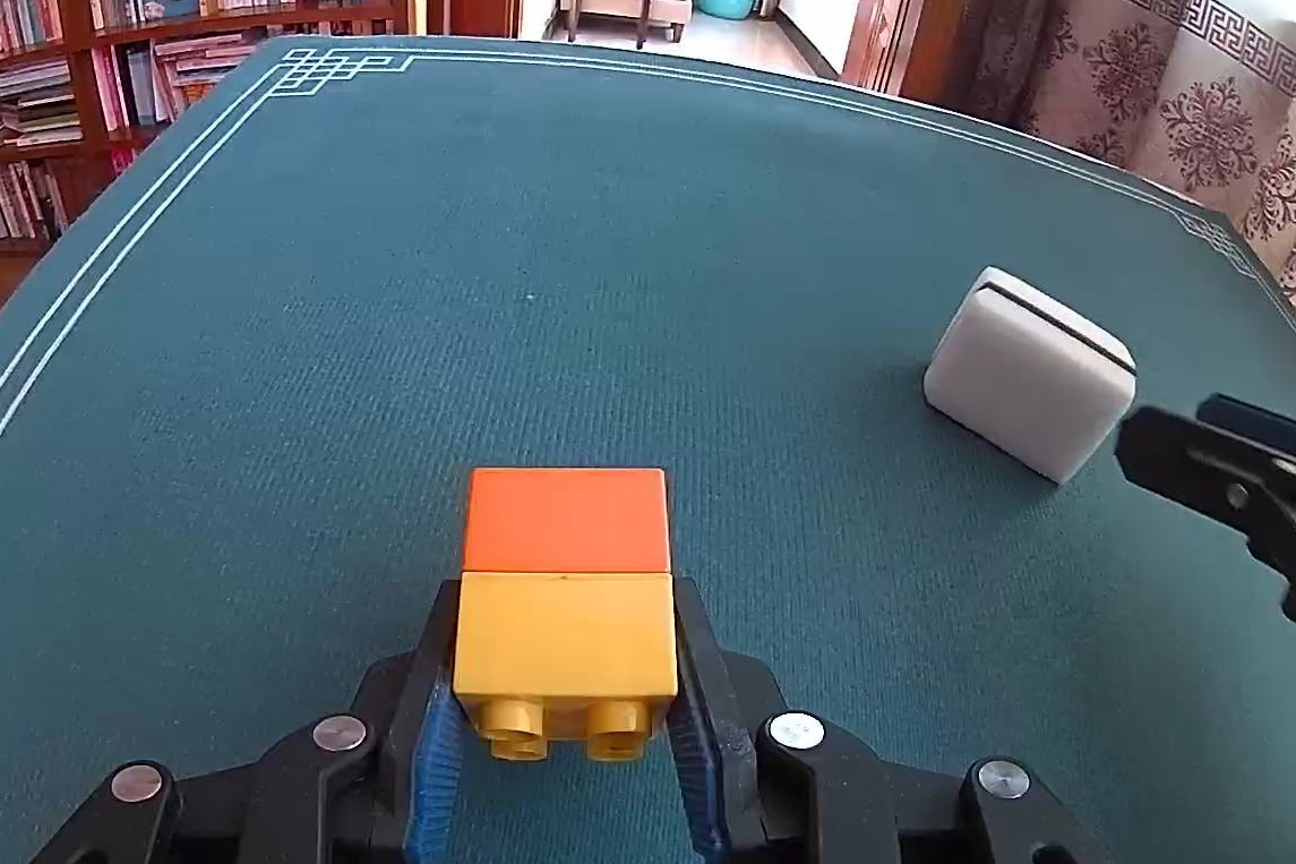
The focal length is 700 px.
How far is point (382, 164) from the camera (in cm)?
27.4
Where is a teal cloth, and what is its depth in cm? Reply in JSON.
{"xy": [176, 498], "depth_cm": 16.1}
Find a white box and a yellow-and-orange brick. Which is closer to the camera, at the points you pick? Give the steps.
White box: at (1031, 375), depth ≈ 17.0 cm
Yellow-and-orange brick: at (566, 621), depth ≈ 9.7 cm
Compare the depths: 9.7 < 17.0
Answer: yellow-and-orange brick
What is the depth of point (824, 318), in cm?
22.8
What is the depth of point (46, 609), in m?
0.134
